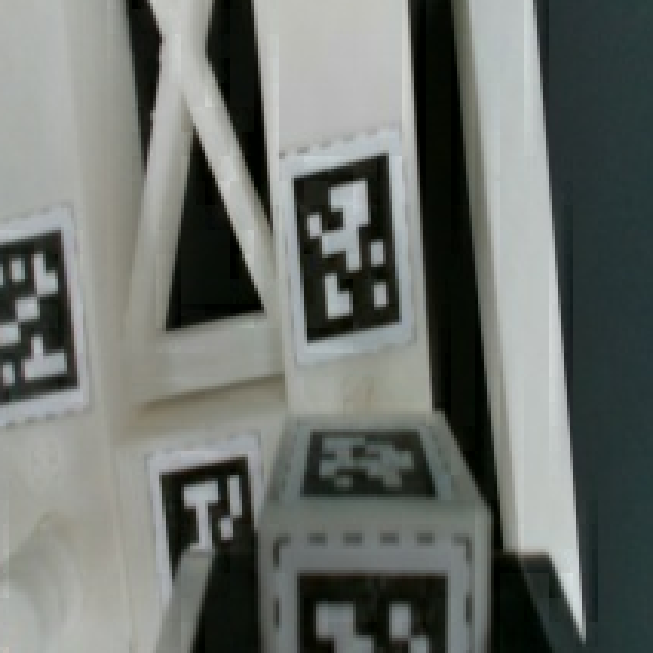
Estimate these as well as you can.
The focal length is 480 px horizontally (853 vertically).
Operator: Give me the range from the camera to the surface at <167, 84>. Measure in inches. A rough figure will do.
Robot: That's 4 in.
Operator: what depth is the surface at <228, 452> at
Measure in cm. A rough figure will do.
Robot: Its depth is about 11 cm.
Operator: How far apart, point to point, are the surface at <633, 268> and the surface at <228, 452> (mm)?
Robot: Straight line: 164 mm.
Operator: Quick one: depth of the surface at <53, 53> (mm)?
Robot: About 102 mm.
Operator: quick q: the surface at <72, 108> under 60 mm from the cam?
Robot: nope
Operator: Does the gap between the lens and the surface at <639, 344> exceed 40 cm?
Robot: nope
